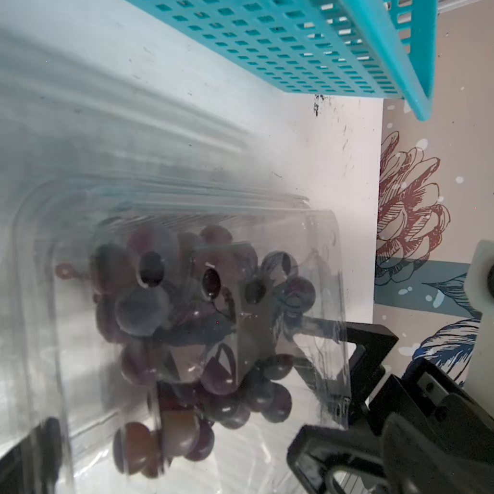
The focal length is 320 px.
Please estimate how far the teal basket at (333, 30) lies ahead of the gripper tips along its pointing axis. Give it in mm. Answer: about 98 mm
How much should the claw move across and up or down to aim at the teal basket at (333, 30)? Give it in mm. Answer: right by 47 mm; up by 103 mm
